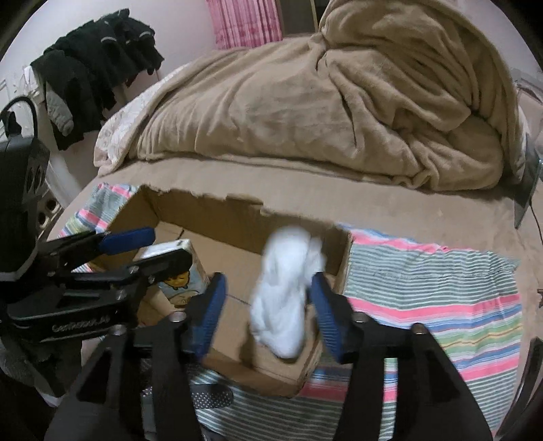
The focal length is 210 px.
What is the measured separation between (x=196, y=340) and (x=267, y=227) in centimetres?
12.7

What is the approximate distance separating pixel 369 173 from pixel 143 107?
640mm

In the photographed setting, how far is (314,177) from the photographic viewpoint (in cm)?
35.0

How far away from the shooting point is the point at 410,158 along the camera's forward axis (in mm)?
271

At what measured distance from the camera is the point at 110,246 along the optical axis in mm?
148

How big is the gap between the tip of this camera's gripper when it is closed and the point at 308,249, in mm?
52

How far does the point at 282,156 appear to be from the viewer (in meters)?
0.379

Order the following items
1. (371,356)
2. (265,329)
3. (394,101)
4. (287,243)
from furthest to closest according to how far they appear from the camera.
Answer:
(394,101) > (287,243) > (265,329) > (371,356)

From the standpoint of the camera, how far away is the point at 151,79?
1334mm

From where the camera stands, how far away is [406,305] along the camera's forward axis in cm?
16.5

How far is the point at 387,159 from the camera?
28.8 centimetres

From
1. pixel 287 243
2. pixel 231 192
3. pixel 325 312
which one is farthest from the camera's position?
pixel 231 192

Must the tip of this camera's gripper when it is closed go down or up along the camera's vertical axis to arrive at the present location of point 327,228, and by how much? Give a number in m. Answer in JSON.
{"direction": "up", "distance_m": 0.032}

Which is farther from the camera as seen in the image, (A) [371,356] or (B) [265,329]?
(B) [265,329]

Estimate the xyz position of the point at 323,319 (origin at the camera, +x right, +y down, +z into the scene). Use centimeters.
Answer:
(2.7, 4.7, 9.1)

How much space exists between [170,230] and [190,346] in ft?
0.735

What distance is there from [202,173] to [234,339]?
33.7 centimetres

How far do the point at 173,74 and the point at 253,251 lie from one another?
0.635m

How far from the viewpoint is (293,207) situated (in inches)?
12.21

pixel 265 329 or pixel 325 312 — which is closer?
pixel 325 312

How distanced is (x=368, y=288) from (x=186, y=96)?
54.2 centimetres

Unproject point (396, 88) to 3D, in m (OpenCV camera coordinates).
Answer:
(0.202, -0.211, 0.232)

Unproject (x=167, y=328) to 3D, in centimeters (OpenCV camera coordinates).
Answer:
(-4.0, 4.2, 6.8)

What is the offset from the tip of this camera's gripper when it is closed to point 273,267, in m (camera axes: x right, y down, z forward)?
(0.003, -0.001, 0.033)

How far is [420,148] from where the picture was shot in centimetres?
25.8

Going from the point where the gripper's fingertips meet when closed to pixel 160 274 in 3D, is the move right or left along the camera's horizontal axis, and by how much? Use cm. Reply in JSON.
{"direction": "left", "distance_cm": 6.9}

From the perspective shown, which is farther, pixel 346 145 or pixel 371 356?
pixel 346 145
